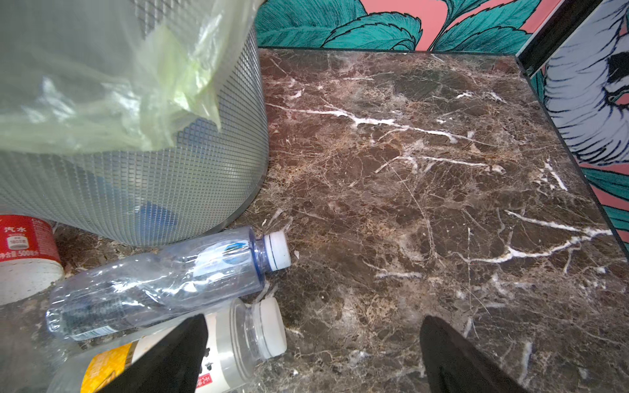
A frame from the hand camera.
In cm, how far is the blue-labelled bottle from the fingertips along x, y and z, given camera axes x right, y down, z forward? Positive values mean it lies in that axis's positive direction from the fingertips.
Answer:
(-12.4, 1.1, 7.4)
